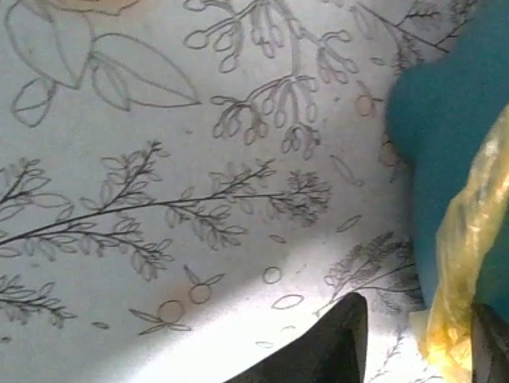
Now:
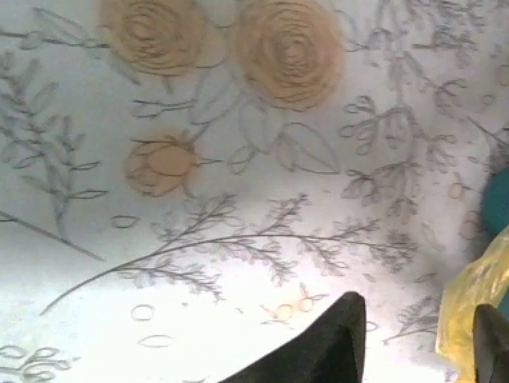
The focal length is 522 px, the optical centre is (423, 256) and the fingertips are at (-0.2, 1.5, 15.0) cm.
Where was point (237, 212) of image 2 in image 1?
[54, 185]
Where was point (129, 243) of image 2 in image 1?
out of view
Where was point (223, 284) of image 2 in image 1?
[62, 296]
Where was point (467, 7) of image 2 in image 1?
out of view
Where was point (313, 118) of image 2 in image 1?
[139, 23]
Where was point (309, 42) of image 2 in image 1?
out of view
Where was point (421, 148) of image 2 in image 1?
[308, 53]
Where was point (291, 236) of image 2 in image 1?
[152, 206]
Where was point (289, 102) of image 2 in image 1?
[91, 0]
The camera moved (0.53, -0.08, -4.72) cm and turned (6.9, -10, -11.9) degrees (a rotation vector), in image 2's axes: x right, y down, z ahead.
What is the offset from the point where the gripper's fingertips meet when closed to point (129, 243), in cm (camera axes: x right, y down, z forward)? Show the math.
Match in image 1: out of view, so can't triangulate
Estimated depth ≈ 15.8 cm
Right of the camera = (x - centre x) × depth / focal length = (129 - 423) × 15.8 / 522 = -8.9 cm
Down from the camera = (y - centre y) × depth / focal length = (243 - 256) × 15.8 / 522 = -0.4 cm
From the fingertips = (right, down, depth) - fingertips = (-8.9, -0.4, 15.8) - (-0.2, 1.5, 15.0) = (-8.7, -1.9, 0.8) cm
Would closing now pinch that exact spot? no
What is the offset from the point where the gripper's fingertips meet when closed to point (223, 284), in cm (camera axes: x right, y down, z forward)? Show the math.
Match in image 1: (62, 296)
Lens distortion: small
Without the rotation = (62, 296) rotated by (-6.9, 10, 11.9) degrees = (174, 293)
Disparity in x = 174 - 223 = -49 px
Pixels from centre = 174 - 423 = -249 px
Depth = (focal length × move right - pixels from centre × move ahead) / disparity = (522 × 0.53 - (-249) × (-4.72)) / (-49) = (276.66 - 1175.28) / (-49) = -898.62 / (-49) = 18.3 cm
Right of the camera = (x - centre x) × depth / focal length = (223 - 423) × 18.3 / 522 = -7.0 cm
Down from the camera = (y - centre y) × depth / focal length = (284 - 256) × 18.3 / 522 = 1.0 cm
From the fingertips = (right, down, depth) - fingertips = (-7.0, 1.0, 18.3) - (-0.2, 1.5, 15.0) = (-6.8, -0.5, 3.3) cm
Would closing now pinch that exact spot? no
